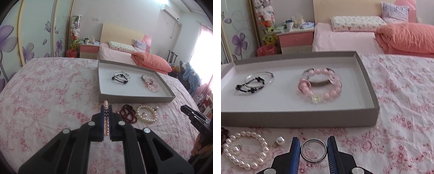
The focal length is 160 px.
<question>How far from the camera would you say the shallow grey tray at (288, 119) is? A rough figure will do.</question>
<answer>approximately 0.2 m</answer>
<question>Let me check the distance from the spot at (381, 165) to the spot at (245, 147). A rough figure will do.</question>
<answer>approximately 0.2 m</answer>
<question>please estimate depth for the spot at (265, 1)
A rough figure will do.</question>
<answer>approximately 1.8 m</answer>
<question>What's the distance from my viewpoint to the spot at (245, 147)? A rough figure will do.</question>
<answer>approximately 0.2 m</answer>
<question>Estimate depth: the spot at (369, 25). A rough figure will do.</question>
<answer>approximately 1.7 m</answer>
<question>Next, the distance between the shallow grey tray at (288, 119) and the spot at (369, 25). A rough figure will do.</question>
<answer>approximately 1.7 m</answer>
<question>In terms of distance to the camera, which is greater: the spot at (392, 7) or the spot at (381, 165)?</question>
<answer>the spot at (392, 7)</answer>
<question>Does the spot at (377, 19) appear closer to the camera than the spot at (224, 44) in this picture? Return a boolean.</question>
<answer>false</answer>
